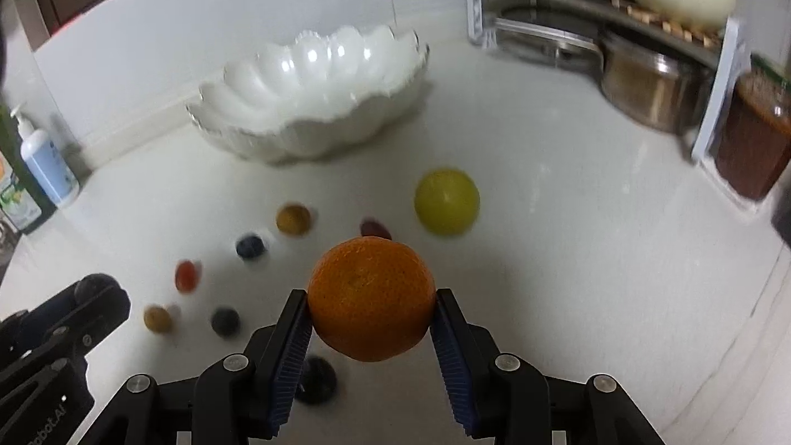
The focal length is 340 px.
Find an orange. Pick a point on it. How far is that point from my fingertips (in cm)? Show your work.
Where the fingertips would meet: at (373, 300), depth ≈ 12.9 cm
Orange: at (373, 301), depth ≈ 10.1 cm
Ahead = object depth - fingertip depth = 10.1 - 12.9 = -2.8 cm
Right of the fingertips ≈ -0.1 cm
Down from the fingertips ≈ -0.8 cm
Distance = sqrt(ahead^2 + right^2 + down^2) = sqrt((-2.8)^2 + (-0.1)^2 + (-0.8)^2) = 2.9 cm
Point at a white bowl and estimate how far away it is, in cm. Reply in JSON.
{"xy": [309, 101], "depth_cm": 43.1}
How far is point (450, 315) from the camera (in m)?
0.099
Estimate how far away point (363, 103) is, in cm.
27.0
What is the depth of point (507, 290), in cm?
20.7
